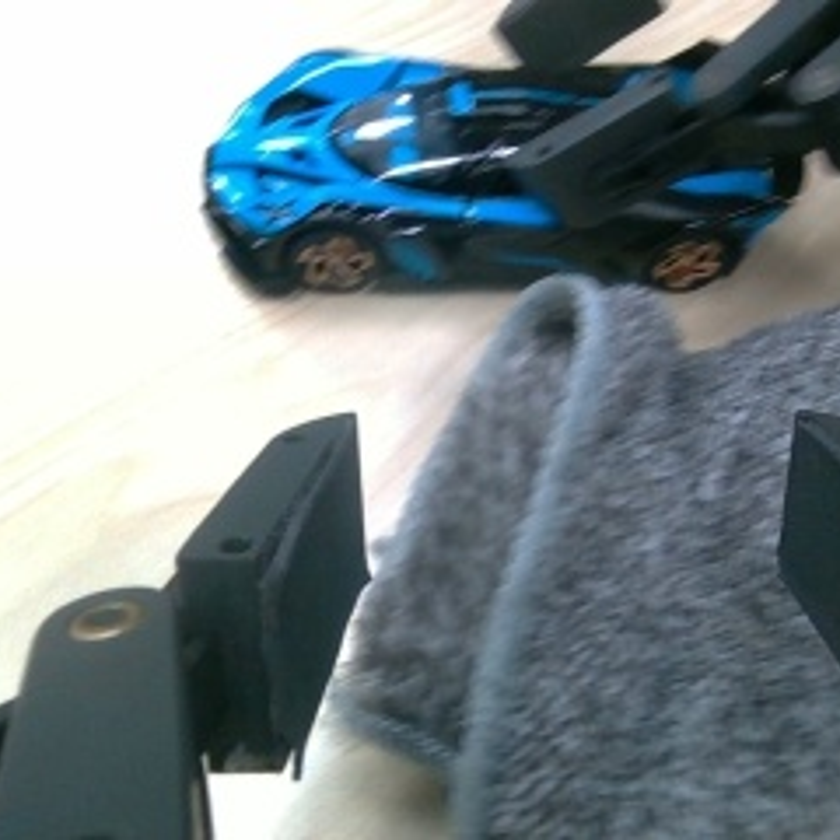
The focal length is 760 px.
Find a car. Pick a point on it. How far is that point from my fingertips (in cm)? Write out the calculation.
Where the fingertips would meet: at (566, 470), depth: about 11.4 cm
Car: at (362, 190), depth: about 17.7 cm
Ahead = object depth - fingertip depth = 17.7 - 11.4 = 6.3 cm
Right of the fingertips: about -4.2 cm
Down from the fingertips: about -6.1 cm
Total distance = sqrt(ahead^2 + right^2 + down^2) = sqrt(6.3^2 + (-4.2)^2 + (-6.1)^2) = 9.7 cm
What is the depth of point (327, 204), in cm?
17.2
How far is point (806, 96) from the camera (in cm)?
13.4
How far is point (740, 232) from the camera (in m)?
0.19
